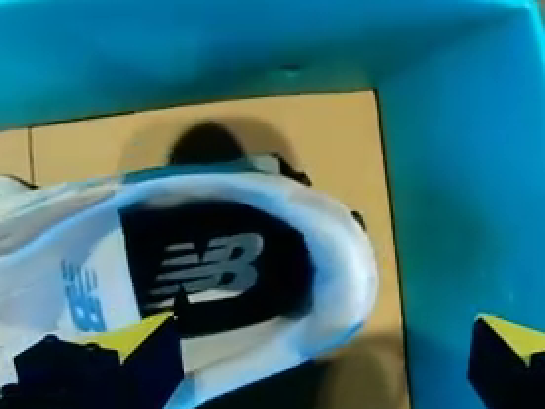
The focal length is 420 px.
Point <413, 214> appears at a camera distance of 228 mm.
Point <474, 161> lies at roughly 171 mm from the camera.
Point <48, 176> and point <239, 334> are 135 mm apart.
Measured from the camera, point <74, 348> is 84 mm away.
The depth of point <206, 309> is 187 mm.
